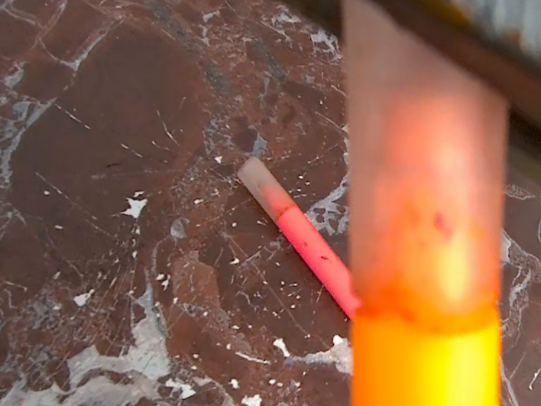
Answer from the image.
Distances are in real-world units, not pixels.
Question: If I drew a straight line from pixel <194, 279> to pixel <138, 267>, how long would it be? Tell me briefly.
Answer: Looks like 25 mm.

Question: is pixel <194, 279> closer than 700 mm to the camera
Yes or no?
Answer: Yes.

Question: Depth of pixel <468, 282> from the viewer? Tell me briefly.
Answer: 44 mm or so.

